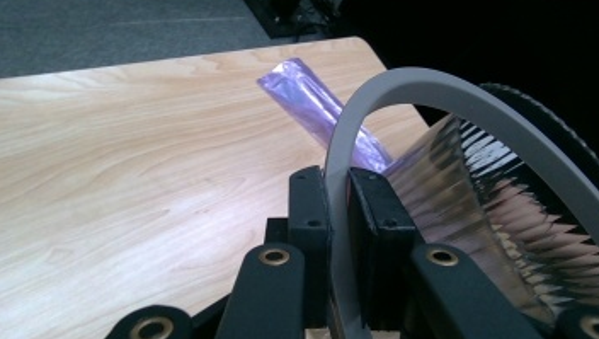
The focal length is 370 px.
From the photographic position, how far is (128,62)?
1.26 metres

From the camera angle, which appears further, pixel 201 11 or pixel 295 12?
pixel 295 12

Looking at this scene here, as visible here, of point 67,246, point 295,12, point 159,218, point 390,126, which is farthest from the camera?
point 295,12

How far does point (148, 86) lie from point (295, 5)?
143.3cm

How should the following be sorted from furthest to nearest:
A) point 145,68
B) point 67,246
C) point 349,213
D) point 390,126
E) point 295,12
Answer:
point 295,12, point 390,126, point 145,68, point 67,246, point 349,213

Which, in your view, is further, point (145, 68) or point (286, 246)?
point (145, 68)

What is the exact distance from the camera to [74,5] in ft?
4.15

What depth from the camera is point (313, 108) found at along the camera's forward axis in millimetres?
558

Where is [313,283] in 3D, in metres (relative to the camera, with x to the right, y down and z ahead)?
(0.003, 0.025, 0.081)

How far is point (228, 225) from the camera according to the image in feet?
1.32

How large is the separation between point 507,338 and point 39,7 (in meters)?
1.54

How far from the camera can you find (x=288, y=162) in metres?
0.48

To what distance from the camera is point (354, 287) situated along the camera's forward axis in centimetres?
9.1

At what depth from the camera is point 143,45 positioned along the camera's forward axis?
1.32 metres

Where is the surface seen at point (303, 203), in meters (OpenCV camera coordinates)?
(0.001, 0.008, 0.090)

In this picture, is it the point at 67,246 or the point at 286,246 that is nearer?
the point at 286,246

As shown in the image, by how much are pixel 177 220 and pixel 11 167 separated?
0.500 ft

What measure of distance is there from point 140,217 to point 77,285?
0.263 ft

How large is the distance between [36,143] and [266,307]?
0.39 meters

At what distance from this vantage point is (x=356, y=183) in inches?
3.89

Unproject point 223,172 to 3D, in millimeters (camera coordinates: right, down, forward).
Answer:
(-88, 4, 432)

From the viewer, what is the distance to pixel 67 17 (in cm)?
122.9

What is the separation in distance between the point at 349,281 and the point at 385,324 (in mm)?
14
